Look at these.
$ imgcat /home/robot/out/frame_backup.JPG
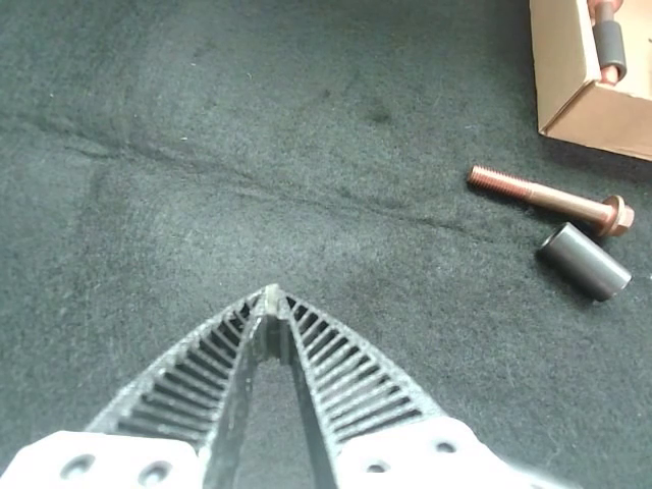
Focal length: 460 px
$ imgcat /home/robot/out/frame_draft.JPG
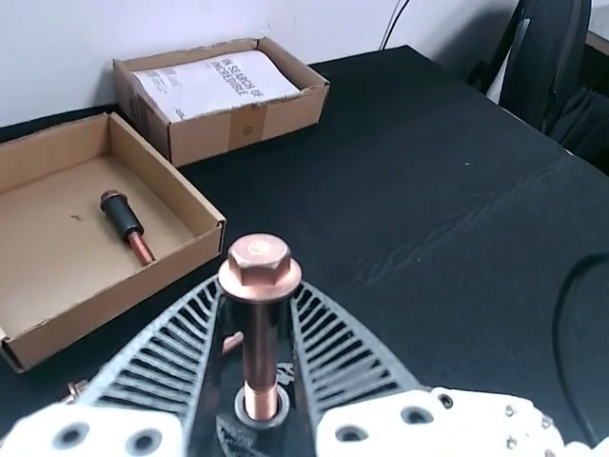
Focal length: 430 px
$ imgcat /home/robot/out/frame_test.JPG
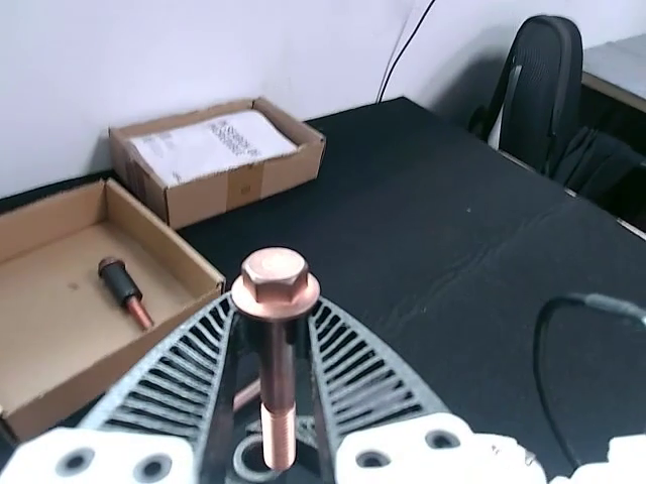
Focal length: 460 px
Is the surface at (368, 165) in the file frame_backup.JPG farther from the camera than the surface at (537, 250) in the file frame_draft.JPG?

no

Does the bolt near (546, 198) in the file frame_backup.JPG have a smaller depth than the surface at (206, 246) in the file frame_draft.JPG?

yes

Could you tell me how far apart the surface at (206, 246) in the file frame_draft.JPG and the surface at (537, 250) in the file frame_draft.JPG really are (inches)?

13.7 inches

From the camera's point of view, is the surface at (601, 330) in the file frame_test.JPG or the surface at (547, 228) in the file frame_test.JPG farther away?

the surface at (547, 228) in the file frame_test.JPG

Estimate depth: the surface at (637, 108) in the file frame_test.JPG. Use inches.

40.2 inches

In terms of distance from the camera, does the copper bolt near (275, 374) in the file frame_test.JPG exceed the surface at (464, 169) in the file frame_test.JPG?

no

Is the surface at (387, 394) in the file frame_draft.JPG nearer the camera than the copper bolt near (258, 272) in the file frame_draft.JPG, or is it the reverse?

the surface at (387, 394) in the file frame_draft.JPG

